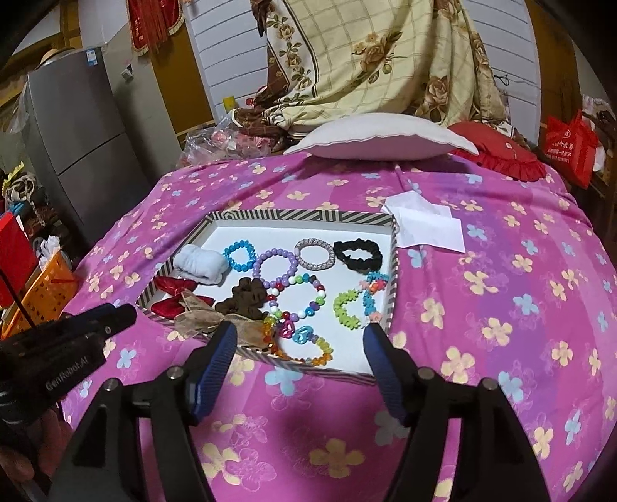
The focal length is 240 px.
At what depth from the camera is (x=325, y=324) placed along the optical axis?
0.831ft

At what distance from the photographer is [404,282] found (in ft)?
0.883

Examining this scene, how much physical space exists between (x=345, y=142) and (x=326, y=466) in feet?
1.708

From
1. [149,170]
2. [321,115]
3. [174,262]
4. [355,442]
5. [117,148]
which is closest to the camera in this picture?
[355,442]

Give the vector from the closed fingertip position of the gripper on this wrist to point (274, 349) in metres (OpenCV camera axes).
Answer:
(-0.024, 0.050, 0.098)

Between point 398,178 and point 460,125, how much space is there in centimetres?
44.3

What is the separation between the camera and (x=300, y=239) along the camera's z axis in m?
0.366

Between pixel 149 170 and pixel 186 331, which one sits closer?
pixel 186 331

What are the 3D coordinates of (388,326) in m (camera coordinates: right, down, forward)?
(0.083, 0.057, 0.198)

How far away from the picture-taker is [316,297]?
11.06 inches

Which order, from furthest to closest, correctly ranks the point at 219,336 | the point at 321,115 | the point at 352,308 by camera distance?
the point at 321,115, the point at 352,308, the point at 219,336

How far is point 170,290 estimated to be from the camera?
1.011 feet

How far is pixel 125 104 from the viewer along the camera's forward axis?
1.095 metres

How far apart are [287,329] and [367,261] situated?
5.16 inches

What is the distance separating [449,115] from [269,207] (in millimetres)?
828

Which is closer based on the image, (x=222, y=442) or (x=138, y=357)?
(x=222, y=442)

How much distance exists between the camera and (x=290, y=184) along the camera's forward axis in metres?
0.530

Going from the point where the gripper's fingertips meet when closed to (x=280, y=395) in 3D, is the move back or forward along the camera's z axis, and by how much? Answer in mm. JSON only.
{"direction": "forward", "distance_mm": 76}

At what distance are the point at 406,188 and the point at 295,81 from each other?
0.795m

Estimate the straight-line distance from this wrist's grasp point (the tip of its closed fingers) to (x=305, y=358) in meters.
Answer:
0.116

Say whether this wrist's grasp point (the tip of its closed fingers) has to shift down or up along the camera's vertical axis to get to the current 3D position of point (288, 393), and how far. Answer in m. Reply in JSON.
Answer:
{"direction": "down", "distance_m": 0.089}

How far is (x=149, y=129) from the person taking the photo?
1.266 metres

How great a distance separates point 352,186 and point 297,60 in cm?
75.9

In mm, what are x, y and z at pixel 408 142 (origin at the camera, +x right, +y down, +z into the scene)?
(235, -256, 411)

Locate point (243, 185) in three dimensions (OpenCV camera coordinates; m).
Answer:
(-0.143, -0.206, 0.589)

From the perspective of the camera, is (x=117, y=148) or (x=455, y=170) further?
(x=117, y=148)

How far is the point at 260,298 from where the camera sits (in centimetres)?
28.1
